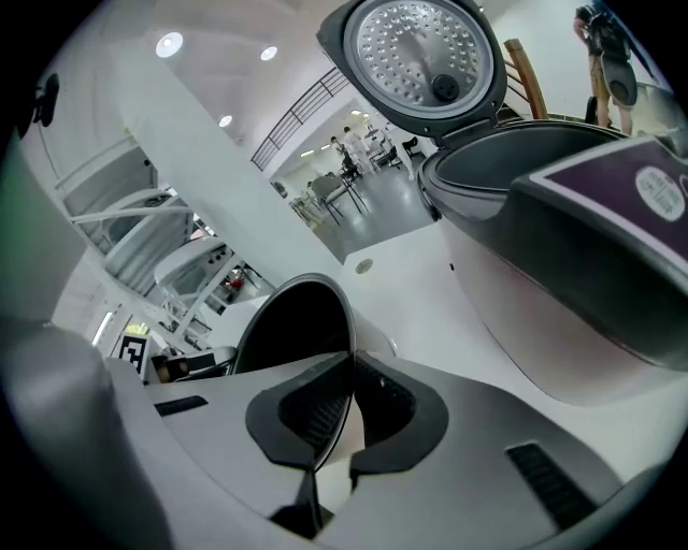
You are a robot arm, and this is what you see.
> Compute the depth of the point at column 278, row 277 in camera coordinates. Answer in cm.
That's 68.1 cm.
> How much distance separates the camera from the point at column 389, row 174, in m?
The depth is 3.033 m.
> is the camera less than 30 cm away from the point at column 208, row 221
No
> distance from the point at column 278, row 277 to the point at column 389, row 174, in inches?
roughly 131.0 in
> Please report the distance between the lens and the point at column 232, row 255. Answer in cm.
69.8 cm or so.
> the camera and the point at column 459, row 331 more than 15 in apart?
No
